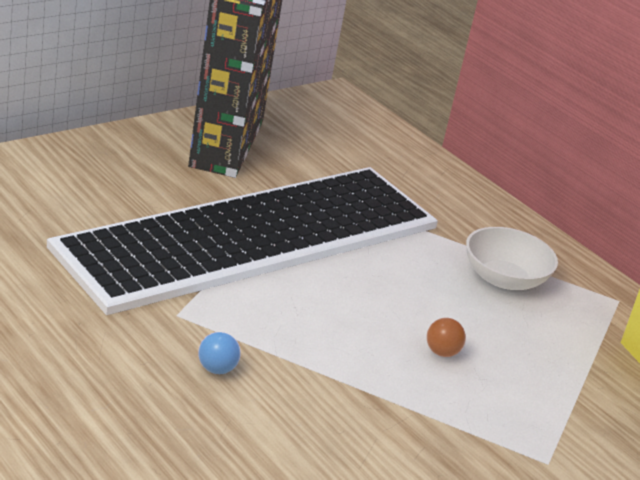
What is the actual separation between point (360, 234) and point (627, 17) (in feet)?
1.781

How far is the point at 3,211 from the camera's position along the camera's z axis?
1.443 m

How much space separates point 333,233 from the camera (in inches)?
58.56

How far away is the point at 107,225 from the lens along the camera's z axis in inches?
56.23

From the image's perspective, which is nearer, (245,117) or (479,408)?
(479,408)

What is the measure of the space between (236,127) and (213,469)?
20.20 inches

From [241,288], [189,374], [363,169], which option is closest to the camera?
[189,374]

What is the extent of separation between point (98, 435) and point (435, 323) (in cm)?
36.4

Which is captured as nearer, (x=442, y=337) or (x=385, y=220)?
(x=442, y=337)

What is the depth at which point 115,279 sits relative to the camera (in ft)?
4.418

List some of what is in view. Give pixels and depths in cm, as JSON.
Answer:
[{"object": "keyboard", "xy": [236, 238], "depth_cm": 144.3}]

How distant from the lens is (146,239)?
1.414 metres

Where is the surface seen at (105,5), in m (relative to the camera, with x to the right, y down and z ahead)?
(-0.257, -0.281, 1.600)

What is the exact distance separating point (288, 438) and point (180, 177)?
0.459 m

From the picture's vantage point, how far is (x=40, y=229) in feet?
4.678

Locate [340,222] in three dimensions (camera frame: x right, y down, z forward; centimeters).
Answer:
(2.3, -2.0, 150.7)

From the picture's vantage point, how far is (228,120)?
5.078ft

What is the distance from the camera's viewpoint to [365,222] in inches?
59.70
